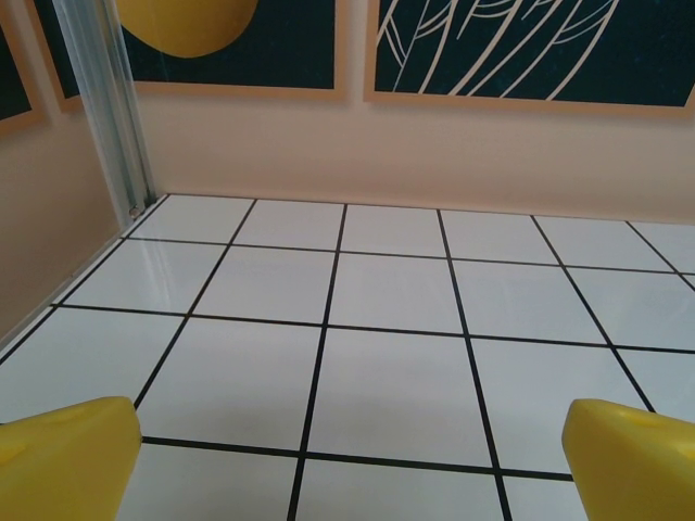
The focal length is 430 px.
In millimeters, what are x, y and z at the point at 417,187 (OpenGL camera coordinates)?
(82, 87, -491)

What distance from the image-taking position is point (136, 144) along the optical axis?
0.49 meters

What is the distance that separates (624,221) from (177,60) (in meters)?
0.50

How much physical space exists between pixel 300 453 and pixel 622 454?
177mm

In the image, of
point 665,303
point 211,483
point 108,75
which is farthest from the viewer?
point 108,75

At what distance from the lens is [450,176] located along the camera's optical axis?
0.48m

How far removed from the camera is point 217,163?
0.50 m

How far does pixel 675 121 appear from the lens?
43.0 cm

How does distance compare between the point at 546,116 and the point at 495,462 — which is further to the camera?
the point at 546,116

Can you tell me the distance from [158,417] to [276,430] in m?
0.07

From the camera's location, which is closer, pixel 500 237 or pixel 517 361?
pixel 517 361

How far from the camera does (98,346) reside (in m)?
0.28

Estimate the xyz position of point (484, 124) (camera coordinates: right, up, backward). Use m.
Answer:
(0.146, 0.146, -0.449)

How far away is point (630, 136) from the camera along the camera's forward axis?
44.1cm

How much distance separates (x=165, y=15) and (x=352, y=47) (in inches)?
7.41

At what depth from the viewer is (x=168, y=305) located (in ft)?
1.05

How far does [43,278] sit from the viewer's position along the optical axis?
1.252ft

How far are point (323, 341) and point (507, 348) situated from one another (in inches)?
4.93

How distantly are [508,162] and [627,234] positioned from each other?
13.9 cm

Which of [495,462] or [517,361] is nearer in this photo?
[495,462]

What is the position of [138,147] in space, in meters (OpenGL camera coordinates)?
(-0.238, 0.133, -0.490)

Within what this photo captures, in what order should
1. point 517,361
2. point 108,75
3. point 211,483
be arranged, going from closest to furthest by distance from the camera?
point 211,483
point 517,361
point 108,75

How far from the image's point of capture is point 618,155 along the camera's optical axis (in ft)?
1.49
